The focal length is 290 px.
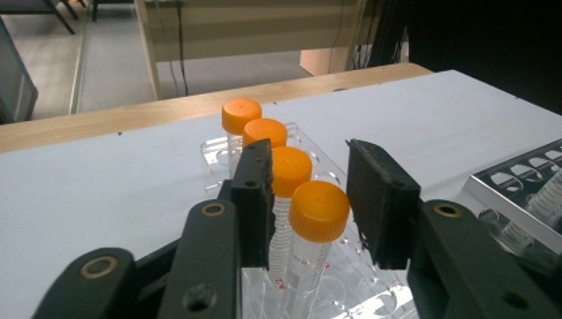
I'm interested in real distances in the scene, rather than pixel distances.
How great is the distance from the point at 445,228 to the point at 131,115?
0.42 metres

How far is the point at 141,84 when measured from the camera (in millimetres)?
1973

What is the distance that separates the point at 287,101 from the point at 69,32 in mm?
3265

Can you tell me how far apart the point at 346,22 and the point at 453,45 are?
2.190ft

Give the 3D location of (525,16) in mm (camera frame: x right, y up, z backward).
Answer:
(786, 460, -937)

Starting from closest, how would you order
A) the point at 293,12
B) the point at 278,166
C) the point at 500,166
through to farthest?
the point at 278,166 → the point at 500,166 → the point at 293,12

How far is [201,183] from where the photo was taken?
0.28 m

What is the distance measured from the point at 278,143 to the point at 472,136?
0.35 meters

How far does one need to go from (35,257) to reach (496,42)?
1.34m

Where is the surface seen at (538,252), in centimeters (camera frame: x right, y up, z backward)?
(15.4, -5.5, -17.3)

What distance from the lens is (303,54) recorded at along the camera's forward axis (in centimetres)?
228.7

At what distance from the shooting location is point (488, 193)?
7.44 inches

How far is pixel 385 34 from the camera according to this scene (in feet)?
4.55

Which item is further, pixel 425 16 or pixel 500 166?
pixel 425 16

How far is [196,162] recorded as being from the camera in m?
0.30

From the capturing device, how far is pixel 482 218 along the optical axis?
7.78 inches

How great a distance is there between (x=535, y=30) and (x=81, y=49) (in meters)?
2.95

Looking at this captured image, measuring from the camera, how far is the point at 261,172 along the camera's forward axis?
0.266ft

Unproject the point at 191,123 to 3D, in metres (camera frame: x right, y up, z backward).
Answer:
(-0.109, 0.044, -0.357)

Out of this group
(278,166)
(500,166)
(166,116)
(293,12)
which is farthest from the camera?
(293,12)

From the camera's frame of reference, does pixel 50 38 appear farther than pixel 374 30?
Yes

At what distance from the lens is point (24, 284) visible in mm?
190

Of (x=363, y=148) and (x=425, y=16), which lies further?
(x=425, y=16)
